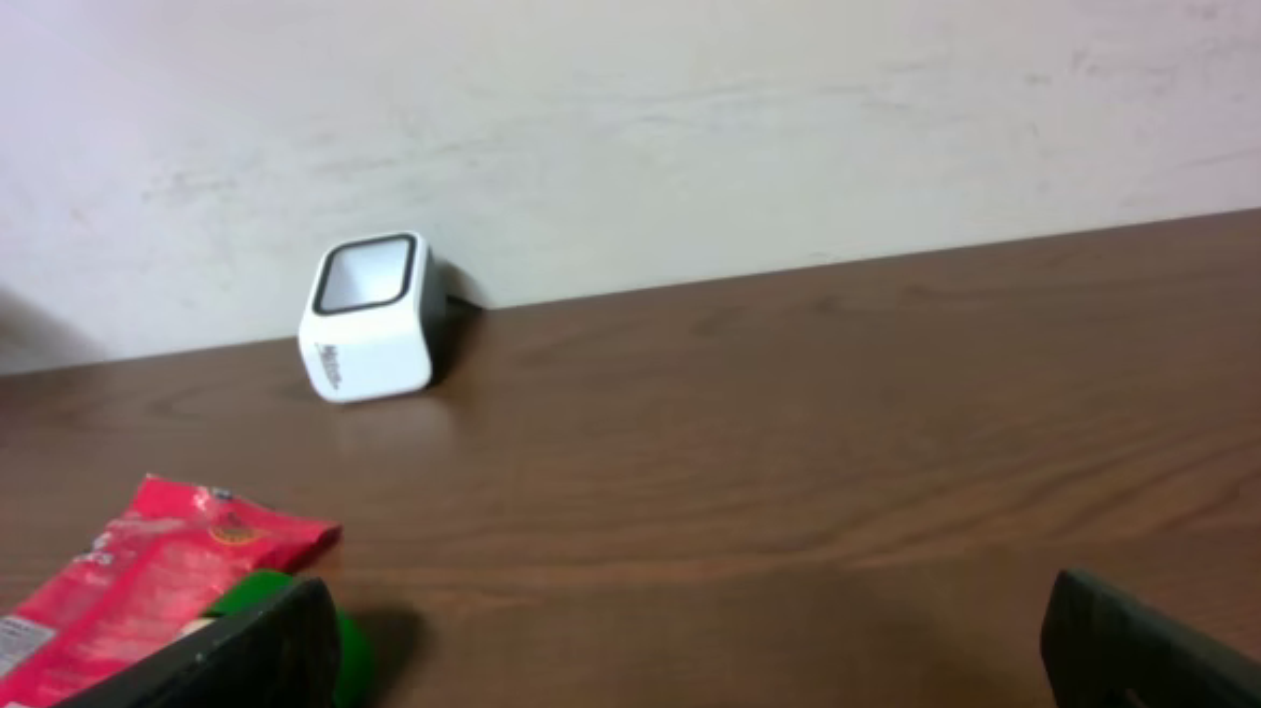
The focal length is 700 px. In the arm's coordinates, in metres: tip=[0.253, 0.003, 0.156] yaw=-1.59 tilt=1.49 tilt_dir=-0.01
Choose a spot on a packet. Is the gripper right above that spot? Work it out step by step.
Packet: at (194, 536)
Where the gripper would land: below the picture
Error right in the picture ≈ -0.262 m
Error up in the picture ≈ 0.192 m
Picture right, in the arm's axes = (cos(yaw), sin(yaw)) = (cos(-1.59), sin(-1.59)) = (-0.019, -1.000)
Picture up, in the arm's axes = (-sin(yaw), cos(yaw)) = (1.000, -0.019)
Move = error right × picture right + error up × picture up = -0.262 × (-0.019, -1.000) + 0.192 × (1.000, -0.019) = (0.197, 0.258) m
New position = tip + move = (0.253, 0.003) + (0.197, 0.258) = (0.450, 0.261) m
Distance to move = √(0.197² + 0.258²) = 0.325 m
Lined up (within 0.02 m)? 0.325 ≥ 0.02, so no
